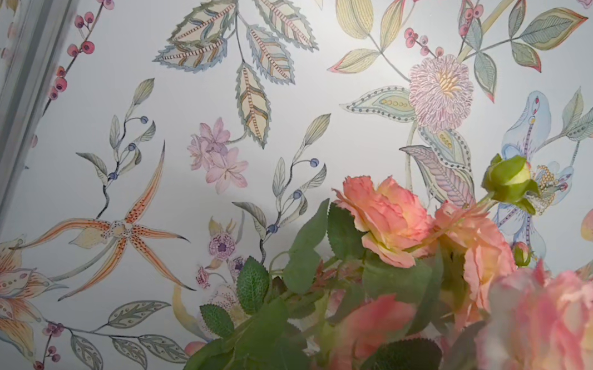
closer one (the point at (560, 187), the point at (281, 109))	point at (281, 109)
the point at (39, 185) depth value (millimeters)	478
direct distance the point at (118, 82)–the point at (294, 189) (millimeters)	260
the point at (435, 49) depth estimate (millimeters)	502
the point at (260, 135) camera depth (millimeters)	498
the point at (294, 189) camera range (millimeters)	520
